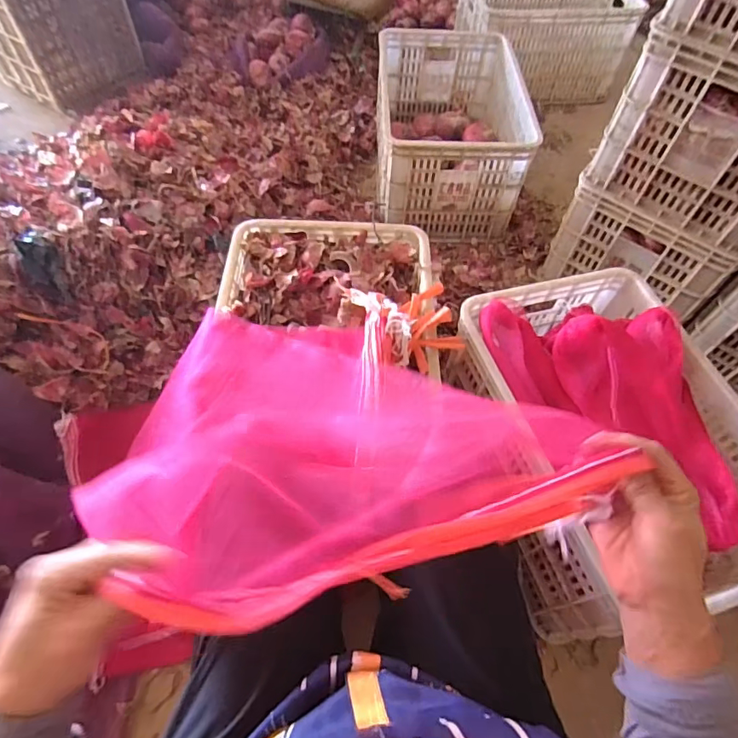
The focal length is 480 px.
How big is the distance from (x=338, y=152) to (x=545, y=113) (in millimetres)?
817

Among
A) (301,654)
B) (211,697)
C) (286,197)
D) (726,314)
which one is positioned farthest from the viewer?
(286,197)

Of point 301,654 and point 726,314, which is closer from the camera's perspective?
point 301,654

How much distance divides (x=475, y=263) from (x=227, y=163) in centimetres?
66.7

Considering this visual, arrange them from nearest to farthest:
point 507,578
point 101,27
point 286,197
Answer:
point 507,578 < point 286,197 < point 101,27

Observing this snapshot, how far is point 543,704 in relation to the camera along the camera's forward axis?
46.1 cm

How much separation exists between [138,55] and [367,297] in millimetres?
1513

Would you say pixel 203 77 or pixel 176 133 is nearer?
pixel 176 133

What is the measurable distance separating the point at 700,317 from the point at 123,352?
1.184 m

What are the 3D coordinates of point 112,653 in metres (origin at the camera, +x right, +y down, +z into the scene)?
(-0.393, 0.436, 0.738)

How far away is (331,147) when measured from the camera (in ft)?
4.586

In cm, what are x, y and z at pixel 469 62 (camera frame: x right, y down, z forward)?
(30.2, -91.5, 143.6)

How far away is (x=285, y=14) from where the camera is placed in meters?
1.734

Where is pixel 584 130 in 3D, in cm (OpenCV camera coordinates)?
(74.1, -82.0, 165.6)

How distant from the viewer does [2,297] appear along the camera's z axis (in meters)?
0.814

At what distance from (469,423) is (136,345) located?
67.9 cm

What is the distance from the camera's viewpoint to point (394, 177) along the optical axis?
1148 millimetres

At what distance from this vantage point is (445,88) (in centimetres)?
148.9

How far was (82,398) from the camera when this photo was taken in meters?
0.822

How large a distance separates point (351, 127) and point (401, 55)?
0.248 meters

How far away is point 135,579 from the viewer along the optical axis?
28.8 cm

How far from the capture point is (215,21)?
1853 millimetres

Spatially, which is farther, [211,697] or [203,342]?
[203,342]
